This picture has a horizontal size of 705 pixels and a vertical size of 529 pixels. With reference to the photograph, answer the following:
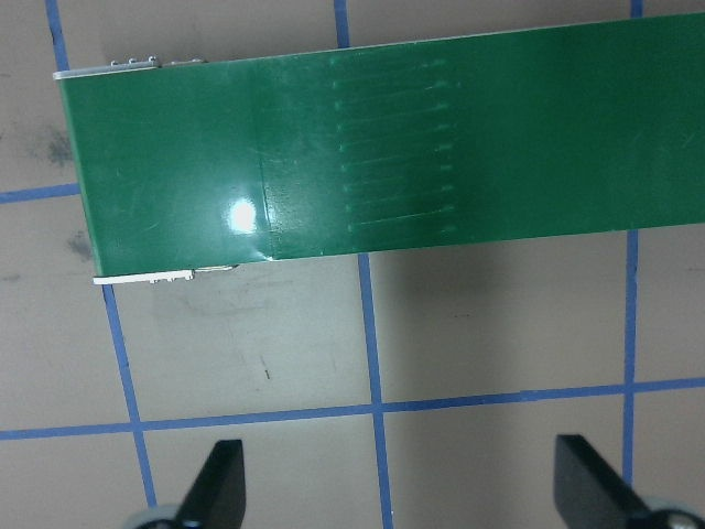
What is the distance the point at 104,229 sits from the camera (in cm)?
39.7

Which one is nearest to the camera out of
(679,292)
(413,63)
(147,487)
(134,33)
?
(413,63)

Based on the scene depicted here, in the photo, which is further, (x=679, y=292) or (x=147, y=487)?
(x=147, y=487)

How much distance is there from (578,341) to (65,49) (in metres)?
0.527

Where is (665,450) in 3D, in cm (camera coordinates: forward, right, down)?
(49.8, 30.3, 18.3)

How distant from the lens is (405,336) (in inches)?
18.95

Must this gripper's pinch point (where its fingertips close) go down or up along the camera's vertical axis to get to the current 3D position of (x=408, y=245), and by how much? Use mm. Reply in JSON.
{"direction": "up", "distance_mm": 73}

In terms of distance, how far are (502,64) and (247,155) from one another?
0.650ft

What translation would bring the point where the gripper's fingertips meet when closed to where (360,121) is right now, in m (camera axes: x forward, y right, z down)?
(0.216, -0.009, -0.163)

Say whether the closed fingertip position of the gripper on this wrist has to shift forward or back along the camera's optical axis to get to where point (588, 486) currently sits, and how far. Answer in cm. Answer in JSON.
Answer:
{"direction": "back", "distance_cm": 3.7}

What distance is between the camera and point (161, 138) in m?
0.382

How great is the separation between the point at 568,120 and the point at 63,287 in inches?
18.25

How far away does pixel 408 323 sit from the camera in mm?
478

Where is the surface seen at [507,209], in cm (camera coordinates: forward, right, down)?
(38.6, 11.3, -4.1)

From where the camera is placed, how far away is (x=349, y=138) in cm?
37.9

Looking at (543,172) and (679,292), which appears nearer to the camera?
(543,172)

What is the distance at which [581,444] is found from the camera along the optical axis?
136 mm

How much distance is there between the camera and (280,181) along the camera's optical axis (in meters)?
0.386

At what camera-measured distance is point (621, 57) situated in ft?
1.195

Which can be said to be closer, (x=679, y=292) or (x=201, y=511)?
(x=201, y=511)

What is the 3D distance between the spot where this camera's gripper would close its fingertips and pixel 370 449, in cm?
36.8

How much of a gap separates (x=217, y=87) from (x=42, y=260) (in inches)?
9.91

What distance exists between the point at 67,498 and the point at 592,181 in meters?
0.585

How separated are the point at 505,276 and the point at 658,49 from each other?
0.211 m

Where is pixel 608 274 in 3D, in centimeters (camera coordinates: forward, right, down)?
(46.4, 22.9, 1.0)

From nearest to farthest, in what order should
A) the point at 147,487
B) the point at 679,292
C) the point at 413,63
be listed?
the point at 413,63 < the point at 679,292 < the point at 147,487

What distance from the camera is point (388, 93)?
1.219 ft
